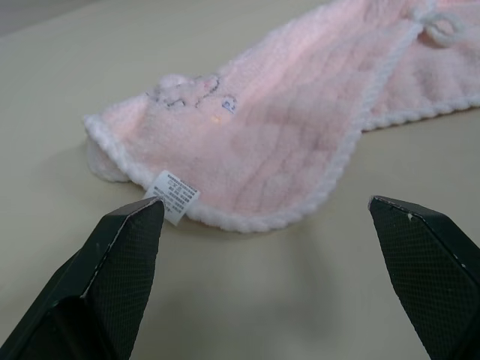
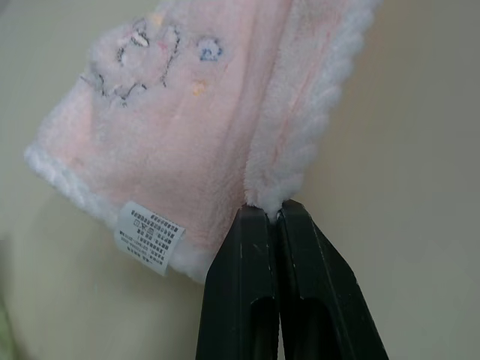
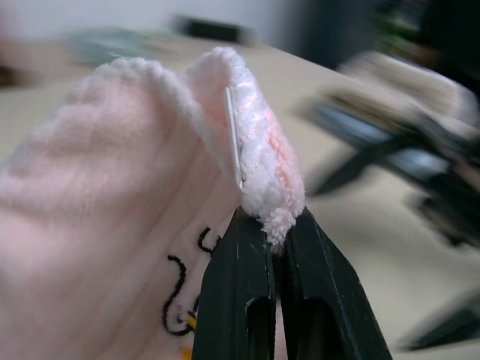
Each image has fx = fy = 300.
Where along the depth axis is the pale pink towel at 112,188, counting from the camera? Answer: roughly 12.6 cm
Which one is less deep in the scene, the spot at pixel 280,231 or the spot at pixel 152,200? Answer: the spot at pixel 280,231
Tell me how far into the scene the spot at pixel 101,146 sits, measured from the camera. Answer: roughly 12.5 cm
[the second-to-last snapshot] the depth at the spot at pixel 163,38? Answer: roughly 14.2 cm
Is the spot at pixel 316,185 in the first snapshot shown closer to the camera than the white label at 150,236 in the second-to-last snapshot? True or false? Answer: false
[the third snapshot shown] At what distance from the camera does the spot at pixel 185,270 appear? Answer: roughly 11.8 cm
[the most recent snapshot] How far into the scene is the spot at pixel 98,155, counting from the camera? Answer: roughly 12.6 cm
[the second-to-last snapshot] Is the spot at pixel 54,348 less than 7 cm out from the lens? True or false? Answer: false
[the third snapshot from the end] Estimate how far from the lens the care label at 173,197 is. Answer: roughly 15.4 cm
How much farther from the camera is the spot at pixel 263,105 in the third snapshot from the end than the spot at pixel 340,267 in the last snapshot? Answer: 14.4 cm
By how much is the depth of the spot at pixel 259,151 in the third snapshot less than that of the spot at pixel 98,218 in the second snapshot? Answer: 4.6 cm
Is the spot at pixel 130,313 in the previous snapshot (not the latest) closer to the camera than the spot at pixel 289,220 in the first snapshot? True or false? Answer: true
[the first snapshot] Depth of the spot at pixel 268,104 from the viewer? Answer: roughly 20.9 cm
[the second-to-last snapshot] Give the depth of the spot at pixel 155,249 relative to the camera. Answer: roughly 10.2 cm
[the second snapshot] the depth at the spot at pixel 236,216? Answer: roughly 7.7 cm
